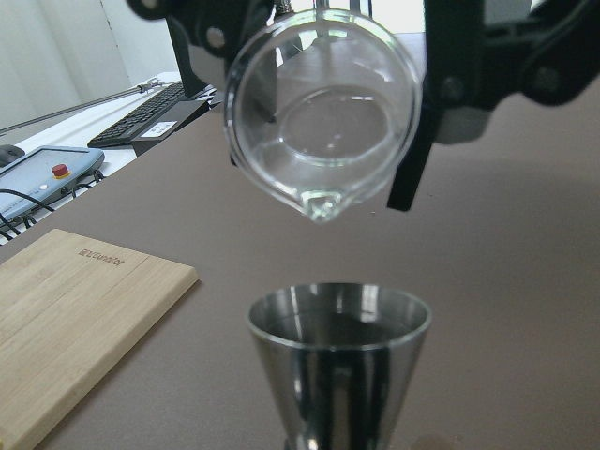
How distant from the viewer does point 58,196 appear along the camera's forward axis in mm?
879

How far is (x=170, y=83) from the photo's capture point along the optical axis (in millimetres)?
1469

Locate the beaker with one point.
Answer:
[323, 112]

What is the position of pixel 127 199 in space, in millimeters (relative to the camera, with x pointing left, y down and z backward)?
(251, -41, -634)

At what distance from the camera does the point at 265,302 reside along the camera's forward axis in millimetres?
117

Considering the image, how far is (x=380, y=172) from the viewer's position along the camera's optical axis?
0.512ft

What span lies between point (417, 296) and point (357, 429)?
11.96 inches

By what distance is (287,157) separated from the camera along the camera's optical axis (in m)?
0.16

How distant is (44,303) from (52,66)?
2.27 metres

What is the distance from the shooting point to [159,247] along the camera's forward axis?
1.702 ft

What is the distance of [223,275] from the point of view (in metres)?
0.46

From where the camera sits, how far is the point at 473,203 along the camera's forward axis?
49.7 centimetres

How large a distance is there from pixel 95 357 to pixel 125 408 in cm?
5.5

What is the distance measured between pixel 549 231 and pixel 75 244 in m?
0.53

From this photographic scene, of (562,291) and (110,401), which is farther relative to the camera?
(562,291)

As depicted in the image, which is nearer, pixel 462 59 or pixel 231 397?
pixel 462 59

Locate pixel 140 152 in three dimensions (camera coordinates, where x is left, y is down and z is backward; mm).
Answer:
(343, -161, -933)

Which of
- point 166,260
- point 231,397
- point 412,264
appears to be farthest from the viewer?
point 166,260
